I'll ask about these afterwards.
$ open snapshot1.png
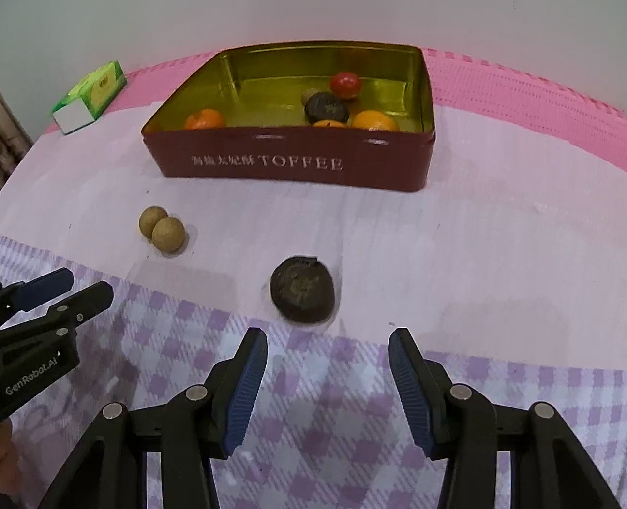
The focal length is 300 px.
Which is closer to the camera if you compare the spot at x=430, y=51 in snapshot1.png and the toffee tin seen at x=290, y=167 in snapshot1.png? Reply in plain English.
The toffee tin seen at x=290, y=167 in snapshot1.png, by the look of it.
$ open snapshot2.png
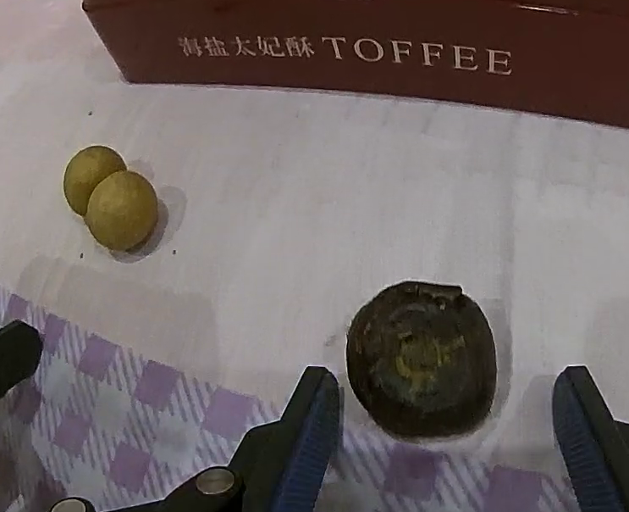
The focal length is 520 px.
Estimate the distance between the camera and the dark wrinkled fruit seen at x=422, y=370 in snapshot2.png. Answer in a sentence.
The dark wrinkled fruit seen at x=422, y=370 in snapshot2.png sits about 10.8 centimetres away.
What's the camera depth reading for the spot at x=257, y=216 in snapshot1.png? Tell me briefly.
20.9 centimetres or so.
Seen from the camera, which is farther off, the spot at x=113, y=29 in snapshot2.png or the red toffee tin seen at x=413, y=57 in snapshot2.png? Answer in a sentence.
The spot at x=113, y=29 in snapshot2.png is more distant.
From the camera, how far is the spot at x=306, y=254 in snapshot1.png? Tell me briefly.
18.8 centimetres from the camera.
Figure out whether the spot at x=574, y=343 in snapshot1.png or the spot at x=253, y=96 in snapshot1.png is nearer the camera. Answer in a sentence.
The spot at x=574, y=343 in snapshot1.png is closest.
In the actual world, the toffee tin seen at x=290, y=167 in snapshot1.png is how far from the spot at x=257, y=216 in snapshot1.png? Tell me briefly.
Roughly 4.2 centimetres in a straight line.
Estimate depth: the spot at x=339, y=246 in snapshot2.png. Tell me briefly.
Roughly 15.1 centimetres.
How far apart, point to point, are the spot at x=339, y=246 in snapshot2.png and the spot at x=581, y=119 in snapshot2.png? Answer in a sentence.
They're about 8.8 centimetres apart.
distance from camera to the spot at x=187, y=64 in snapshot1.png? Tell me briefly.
Maybe 39.9 centimetres.
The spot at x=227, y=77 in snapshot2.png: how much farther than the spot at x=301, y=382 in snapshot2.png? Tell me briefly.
Approximately 7.7 centimetres.
